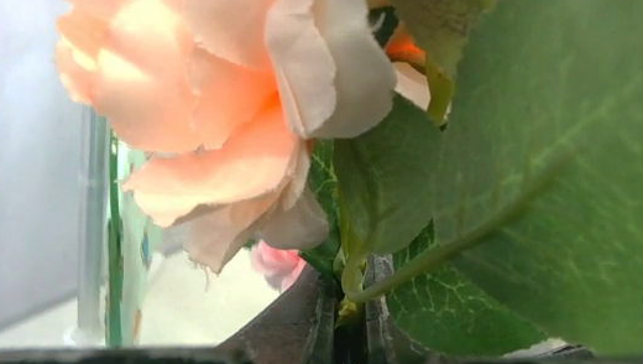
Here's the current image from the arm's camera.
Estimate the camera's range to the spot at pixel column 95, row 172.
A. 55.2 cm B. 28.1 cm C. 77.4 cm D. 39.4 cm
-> A. 55.2 cm
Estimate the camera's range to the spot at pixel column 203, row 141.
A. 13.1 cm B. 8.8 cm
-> B. 8.8 cm
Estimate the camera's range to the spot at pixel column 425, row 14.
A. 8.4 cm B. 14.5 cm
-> A. 8.4 cm
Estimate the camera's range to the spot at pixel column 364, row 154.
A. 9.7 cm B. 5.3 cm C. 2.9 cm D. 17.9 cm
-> A. 9.7 cm
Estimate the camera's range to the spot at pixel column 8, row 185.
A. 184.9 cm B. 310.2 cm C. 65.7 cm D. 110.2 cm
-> C. 65.7 cm
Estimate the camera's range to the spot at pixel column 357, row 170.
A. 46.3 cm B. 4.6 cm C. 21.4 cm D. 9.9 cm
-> D. 9.9 cm
